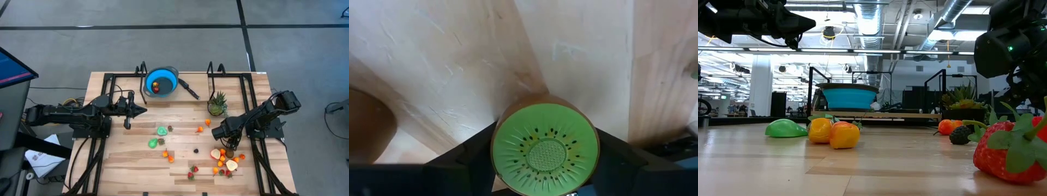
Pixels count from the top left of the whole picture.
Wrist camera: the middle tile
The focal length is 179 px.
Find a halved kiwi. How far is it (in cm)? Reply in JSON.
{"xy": [546, 146], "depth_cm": 7.8}
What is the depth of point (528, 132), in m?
0.08
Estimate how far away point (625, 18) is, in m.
0.07
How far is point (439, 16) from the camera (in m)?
0.07
